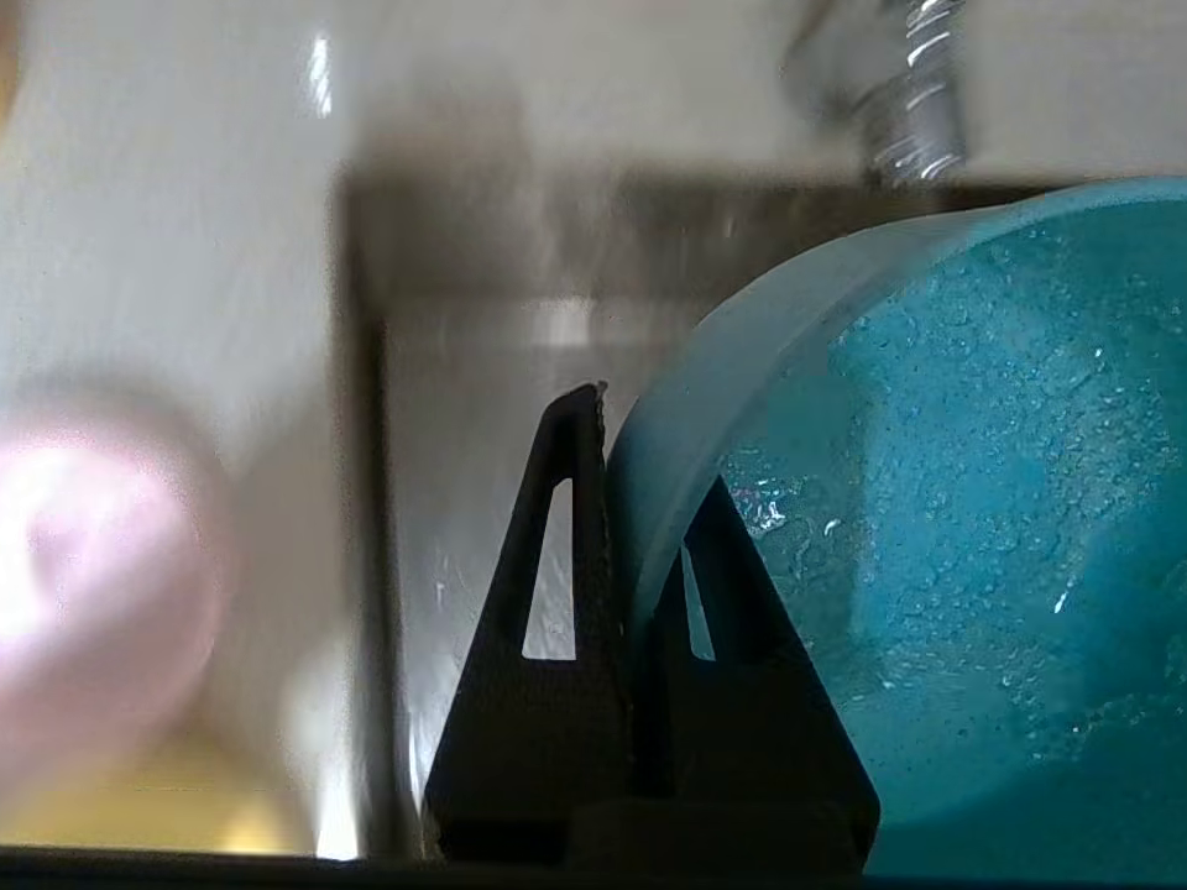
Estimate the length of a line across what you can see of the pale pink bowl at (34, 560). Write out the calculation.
Real size ~ 13.7 cm
Edge pixels: (7, 427), (76, 756)
Size in pixels = sqrt((76 - 7)**2 + (756 - 427)**2) = 336 px
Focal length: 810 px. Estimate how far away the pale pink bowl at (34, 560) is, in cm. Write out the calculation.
Distance from the camera = focal length * real size / size in pixels = 810 * 13.7 / 336 = 33.0 cm
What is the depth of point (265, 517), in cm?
34.9
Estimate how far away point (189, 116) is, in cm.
36.4
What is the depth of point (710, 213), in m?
0.410
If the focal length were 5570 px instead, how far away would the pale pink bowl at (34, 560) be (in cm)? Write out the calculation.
Distance from the camera = focal length * real size / size in pixels = 5570 * 13.7 / 336 = 227.1 cm
